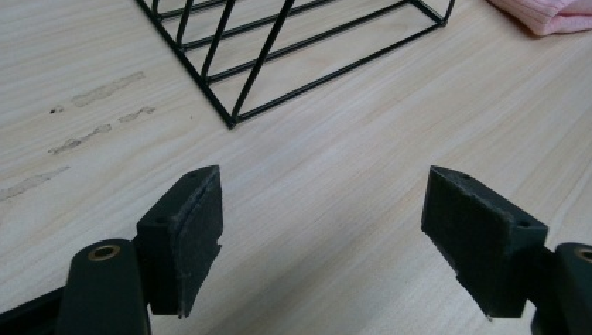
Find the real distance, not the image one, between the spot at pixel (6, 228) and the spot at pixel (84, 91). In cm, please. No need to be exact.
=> 8 centimetres
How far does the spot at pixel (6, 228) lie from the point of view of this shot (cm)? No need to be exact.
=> 13 centimetres
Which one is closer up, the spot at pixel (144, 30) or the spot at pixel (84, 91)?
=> The spot at pixel (84, 91)
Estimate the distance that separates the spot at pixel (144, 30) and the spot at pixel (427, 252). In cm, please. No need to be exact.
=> 21 centimetres
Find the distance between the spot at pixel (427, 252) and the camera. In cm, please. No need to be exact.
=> 15 centimetres
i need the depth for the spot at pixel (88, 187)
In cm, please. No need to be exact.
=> 14 centimetres
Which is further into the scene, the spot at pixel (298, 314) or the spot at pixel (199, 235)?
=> The spot at pixel (298, 314)
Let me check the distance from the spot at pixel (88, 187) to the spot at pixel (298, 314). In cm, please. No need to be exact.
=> 11 centimetres
